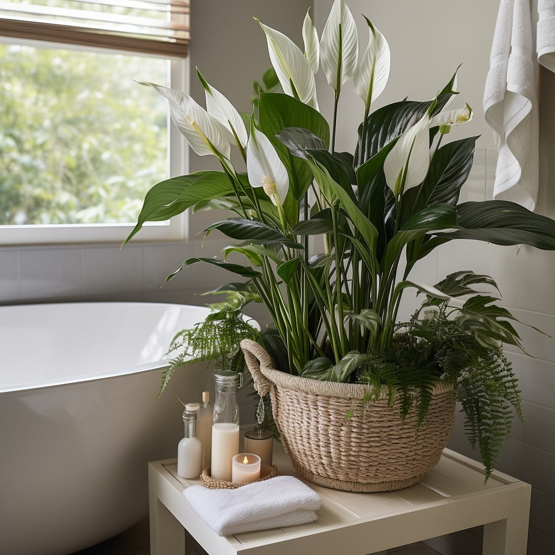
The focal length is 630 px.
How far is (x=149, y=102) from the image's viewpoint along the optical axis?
296cm

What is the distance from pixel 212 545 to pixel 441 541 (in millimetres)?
1235

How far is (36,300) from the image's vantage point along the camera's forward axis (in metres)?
2.59

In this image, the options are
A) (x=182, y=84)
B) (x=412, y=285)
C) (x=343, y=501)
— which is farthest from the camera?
(x=182, y=84)

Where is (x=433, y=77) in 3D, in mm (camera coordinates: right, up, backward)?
(554, 707, -2229)

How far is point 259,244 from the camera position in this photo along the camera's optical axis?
1368 mm

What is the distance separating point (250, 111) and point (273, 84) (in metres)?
0.76

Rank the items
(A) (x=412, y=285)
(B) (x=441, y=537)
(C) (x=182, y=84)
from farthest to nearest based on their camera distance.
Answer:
1. (C) (x=182, y=84)
2. (B) (x=441, y=537)
3. (A) (x=412, y=285)

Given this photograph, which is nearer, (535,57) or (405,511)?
(405,511)

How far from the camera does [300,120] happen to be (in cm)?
125

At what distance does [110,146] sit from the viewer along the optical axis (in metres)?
2.96

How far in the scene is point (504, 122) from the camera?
1.73 metres

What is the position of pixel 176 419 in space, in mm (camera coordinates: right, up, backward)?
(-289, -408, -1807)

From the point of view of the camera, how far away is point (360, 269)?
2281mm

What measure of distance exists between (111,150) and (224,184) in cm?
175

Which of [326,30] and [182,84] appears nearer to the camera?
[326,30]

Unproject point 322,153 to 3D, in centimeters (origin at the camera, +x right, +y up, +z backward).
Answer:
(8, 23, -114)

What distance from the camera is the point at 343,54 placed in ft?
4.15

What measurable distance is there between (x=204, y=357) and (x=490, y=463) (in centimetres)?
72

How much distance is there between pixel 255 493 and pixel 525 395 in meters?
1.01

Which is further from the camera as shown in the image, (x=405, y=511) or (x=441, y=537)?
(x=441, y=537)

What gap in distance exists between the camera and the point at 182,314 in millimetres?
2506

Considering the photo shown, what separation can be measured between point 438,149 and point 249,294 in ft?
1.97
